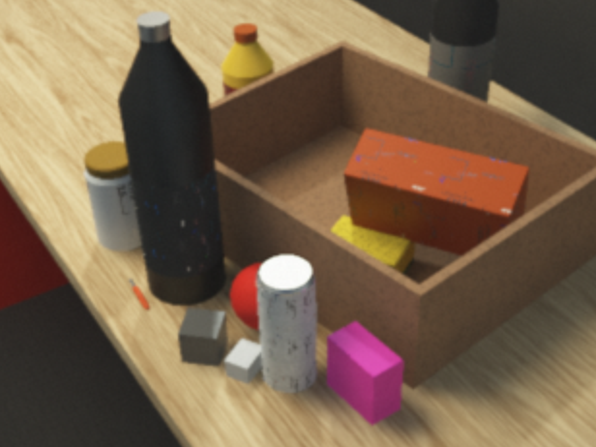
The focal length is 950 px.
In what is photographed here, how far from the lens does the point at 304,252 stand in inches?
37.73

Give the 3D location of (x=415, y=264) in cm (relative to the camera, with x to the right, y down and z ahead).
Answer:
(12.8, 4.6, 106.6)

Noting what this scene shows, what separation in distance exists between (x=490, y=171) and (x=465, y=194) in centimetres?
3.6

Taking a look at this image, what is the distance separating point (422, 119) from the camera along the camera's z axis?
118.2cm

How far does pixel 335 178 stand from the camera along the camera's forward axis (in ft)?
3.95

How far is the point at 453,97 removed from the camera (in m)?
1.13

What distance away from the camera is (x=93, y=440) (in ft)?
6.71

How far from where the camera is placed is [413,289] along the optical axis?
0.85 metres

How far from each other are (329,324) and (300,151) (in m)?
0.34

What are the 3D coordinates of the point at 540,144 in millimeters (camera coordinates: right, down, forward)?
(260, -84, 1062)

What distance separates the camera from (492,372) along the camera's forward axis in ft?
3.07

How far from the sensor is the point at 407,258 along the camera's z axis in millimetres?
1043
